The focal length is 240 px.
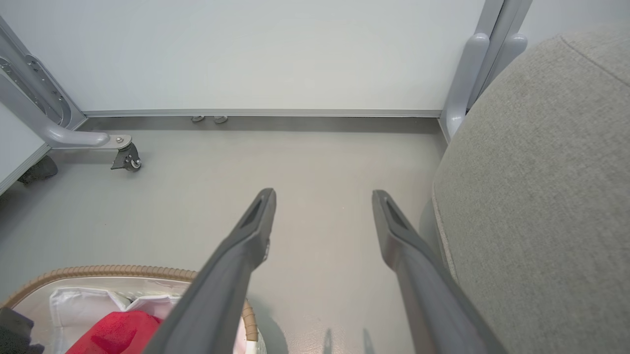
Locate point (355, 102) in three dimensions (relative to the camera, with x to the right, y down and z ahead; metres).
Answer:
(0.090, -0.164, 0.538)

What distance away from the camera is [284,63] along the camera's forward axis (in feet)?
1.605

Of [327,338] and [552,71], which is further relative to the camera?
[327,338]

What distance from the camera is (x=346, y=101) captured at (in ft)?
1.767

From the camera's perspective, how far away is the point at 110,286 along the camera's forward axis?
0.905 ft

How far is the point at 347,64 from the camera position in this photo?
479 mm

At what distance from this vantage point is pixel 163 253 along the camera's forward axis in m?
0.432

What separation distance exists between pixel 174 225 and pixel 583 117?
0.565 m

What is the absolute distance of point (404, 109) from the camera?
540 millimetres

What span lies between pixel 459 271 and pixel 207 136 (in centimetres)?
62.2

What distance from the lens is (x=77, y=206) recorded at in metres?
0.520

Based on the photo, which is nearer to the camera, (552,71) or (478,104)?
(552,71)

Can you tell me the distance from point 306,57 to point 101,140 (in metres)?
0.497

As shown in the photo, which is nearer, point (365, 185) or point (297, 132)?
point (365, 185)

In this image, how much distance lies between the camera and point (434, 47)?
0.440m

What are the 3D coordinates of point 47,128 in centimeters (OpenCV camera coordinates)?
(-60.4, -10.8, 51.8)

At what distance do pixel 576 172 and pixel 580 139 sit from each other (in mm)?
22

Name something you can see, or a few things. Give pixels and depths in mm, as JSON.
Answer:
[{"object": "floor", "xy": [320, 147], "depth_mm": 584}, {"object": "seat", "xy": [541, 196], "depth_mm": 157}]
